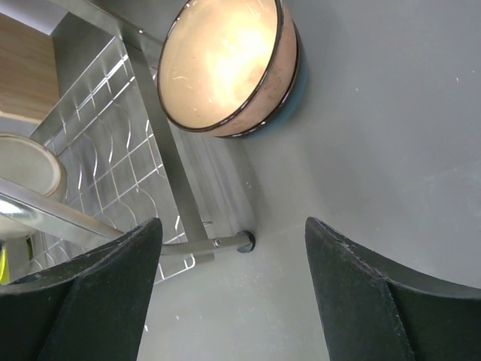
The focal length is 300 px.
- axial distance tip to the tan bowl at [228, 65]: 0.183 m
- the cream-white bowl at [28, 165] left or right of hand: left
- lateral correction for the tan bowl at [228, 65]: 0.007 m left
